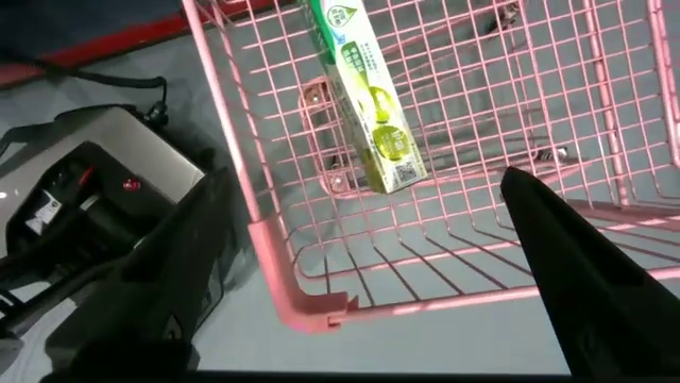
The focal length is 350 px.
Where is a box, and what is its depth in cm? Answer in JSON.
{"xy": [366, 96], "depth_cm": 31.1}
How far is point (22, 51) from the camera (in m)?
0.879
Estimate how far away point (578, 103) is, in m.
0.895
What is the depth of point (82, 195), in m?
0.803
